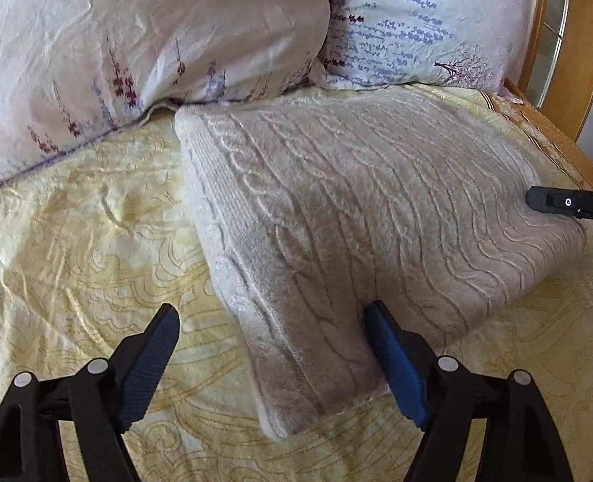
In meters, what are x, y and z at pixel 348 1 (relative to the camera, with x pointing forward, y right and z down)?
(0.256, 0.071, -0.289)

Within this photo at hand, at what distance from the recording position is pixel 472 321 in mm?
105

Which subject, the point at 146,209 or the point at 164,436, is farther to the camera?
the point at 146,209

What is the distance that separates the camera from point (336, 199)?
0.12 meters

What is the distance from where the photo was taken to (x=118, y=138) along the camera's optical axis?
9.21 inches

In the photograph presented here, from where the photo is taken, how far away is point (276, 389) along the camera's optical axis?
0.264ft

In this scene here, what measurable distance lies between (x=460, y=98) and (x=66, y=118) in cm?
49.7

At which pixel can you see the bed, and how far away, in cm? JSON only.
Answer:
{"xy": [63, 256], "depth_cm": 14.7}

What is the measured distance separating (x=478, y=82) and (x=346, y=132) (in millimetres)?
389

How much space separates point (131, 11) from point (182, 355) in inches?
9.74

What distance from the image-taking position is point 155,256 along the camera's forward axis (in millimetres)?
154

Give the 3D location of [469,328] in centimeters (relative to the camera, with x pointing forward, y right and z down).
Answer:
(10.5, 7.6, 3.8)

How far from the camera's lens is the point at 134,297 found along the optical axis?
13.5 cm

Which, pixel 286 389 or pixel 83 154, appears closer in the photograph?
pixel 286 389

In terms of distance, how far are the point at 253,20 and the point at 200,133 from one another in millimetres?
154

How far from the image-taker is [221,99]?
26.8 centimetres

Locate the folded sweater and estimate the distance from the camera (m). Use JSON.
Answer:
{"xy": [368, 218], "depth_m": 0.116}

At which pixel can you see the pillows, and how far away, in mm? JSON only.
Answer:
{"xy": [124, 30], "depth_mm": 153}

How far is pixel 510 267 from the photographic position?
119 millimetres

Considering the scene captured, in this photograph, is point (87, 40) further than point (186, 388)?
Yes
